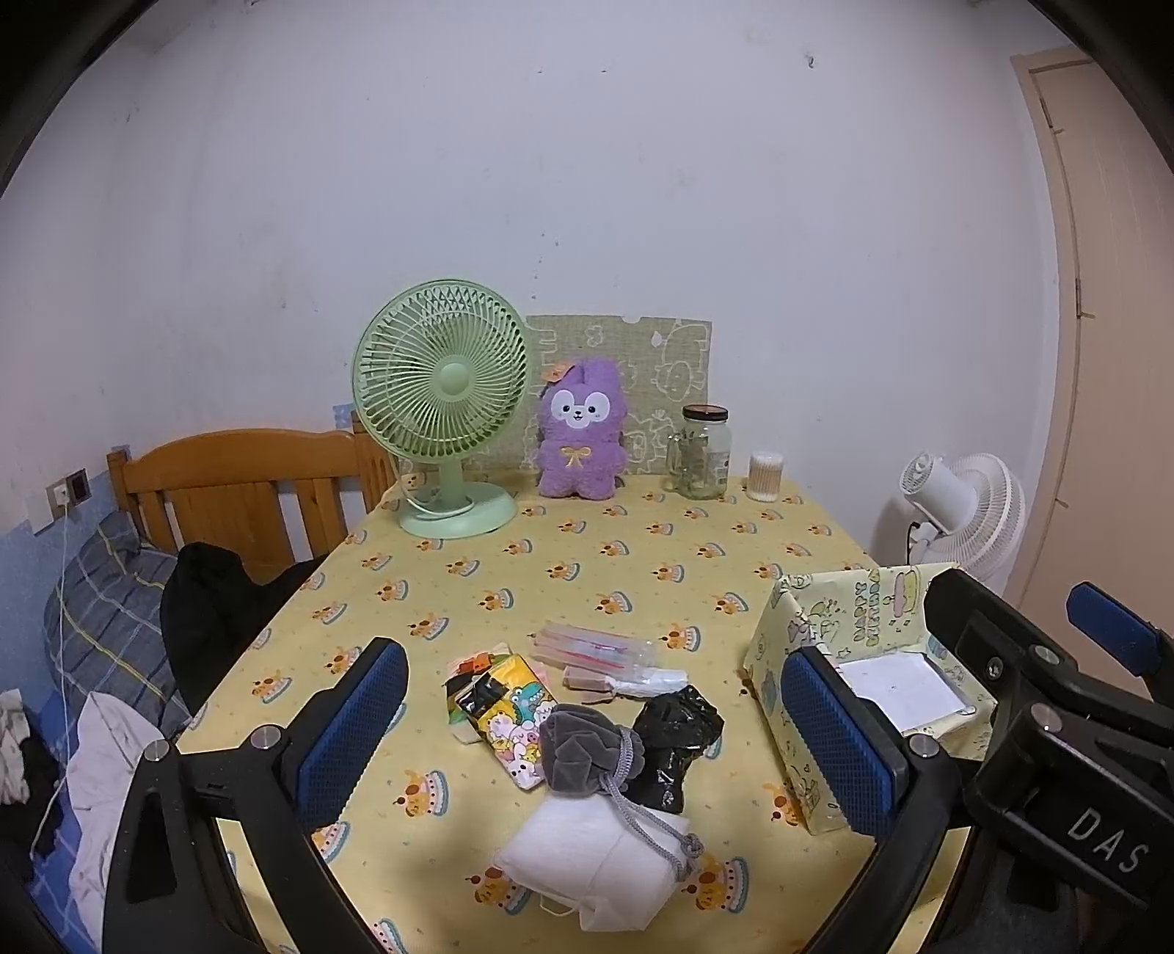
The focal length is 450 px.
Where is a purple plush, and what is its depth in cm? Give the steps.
Location: (580, 409)
Edge pixels: (541, 428), (621, 428)
Size in the image = 621 − 541 = 80 px
Real size ≈ 12.7 cm
Depth = focal length × real size / size in the image = 450 × 12.7 / 80 = 71.4 cm
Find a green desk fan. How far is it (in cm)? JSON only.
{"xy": [442, 369], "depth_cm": 45.6}
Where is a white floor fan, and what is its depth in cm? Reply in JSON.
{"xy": [972, 498], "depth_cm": 64.7}
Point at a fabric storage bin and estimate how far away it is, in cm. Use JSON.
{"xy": [853, 614], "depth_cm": 30.6}
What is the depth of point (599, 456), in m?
0.687
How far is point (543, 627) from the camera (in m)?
0.413
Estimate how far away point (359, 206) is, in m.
0.596
